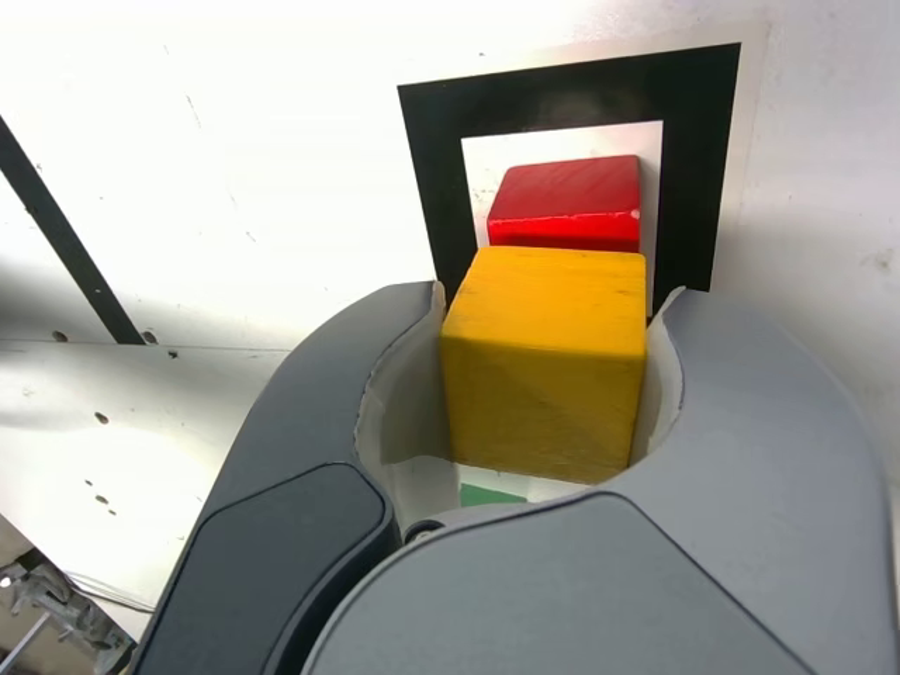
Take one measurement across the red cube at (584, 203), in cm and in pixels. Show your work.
True span ≈ 4.0 cm
Endpoints: (494, 203), (639, 203)
Apparent span = 639 - 494 = 145 px
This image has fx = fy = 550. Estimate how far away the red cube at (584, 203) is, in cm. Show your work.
Distance = focal length * true span / apparent span = 550 * 4.0 / 145 = 15.2 cm
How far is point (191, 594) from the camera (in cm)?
6.2
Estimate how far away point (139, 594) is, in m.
0.534
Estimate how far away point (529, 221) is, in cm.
14.6
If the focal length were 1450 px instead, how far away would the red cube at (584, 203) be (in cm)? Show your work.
Distance = focal length * true span / apparent span = 1450 * 4.0 / 145 = 40.0 cm
